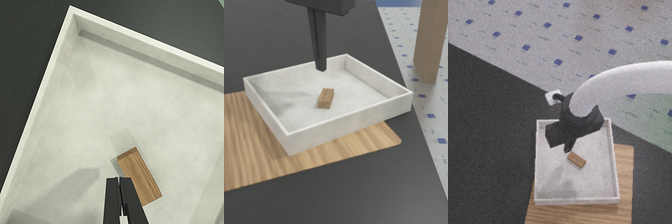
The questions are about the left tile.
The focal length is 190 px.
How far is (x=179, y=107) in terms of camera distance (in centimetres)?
19.0

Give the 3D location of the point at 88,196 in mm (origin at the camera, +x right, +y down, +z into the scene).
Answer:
(-24, 86, 198)

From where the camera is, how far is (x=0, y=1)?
0.191 metres

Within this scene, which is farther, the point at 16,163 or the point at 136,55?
the point at 136,55

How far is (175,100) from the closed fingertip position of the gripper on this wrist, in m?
0.099

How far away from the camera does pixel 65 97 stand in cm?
19.2

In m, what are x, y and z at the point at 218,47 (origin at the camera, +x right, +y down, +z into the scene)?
(0.105, -0.064, 0.191)

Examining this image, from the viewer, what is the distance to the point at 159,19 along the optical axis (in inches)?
7.47

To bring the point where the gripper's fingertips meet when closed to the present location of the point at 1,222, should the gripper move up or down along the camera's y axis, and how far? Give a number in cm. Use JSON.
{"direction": "down", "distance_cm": 5.2}

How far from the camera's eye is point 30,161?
0.633ft

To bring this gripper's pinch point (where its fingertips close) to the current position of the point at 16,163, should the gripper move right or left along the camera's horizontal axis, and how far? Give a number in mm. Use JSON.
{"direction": "left", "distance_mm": 84}

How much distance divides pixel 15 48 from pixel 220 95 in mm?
208

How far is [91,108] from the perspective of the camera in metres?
0.192

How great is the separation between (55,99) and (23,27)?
79mm

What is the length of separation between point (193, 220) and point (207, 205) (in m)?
0.022

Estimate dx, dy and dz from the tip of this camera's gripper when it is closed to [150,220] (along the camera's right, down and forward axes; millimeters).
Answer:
(35, 60, 57)

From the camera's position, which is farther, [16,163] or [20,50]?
[20,50]

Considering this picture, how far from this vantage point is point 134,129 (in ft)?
0.632

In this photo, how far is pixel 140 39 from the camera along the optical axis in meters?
0.154

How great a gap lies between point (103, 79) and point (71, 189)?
11.7cm

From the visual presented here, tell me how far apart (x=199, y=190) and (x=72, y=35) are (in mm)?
194

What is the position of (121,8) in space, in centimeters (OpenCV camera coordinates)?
(1.0, -10.1, 19.0)

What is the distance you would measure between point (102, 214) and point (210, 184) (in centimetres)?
11.5

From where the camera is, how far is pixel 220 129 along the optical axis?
19.1 cm

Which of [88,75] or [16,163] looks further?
[88,75]
